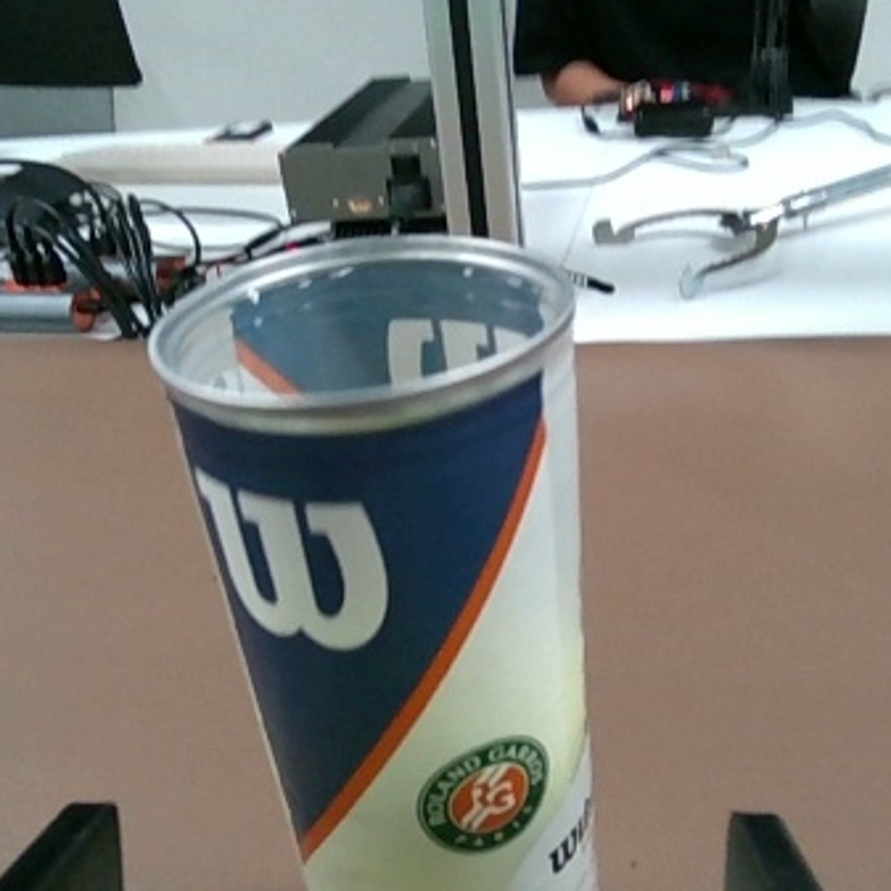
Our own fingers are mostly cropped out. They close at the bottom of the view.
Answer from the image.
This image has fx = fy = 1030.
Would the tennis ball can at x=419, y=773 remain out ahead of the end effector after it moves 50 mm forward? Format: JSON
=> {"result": false}
